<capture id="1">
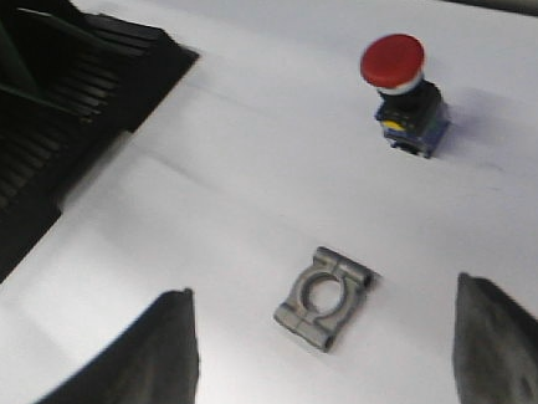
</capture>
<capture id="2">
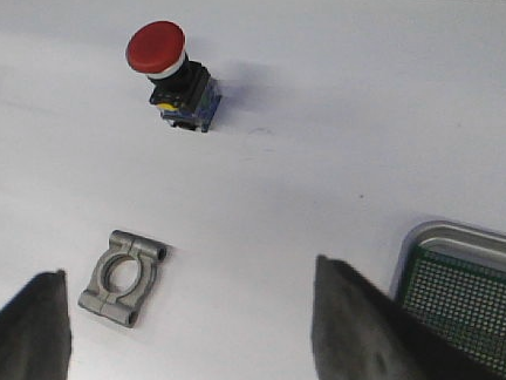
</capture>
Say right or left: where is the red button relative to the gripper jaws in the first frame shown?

right

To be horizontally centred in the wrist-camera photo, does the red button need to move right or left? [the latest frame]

right

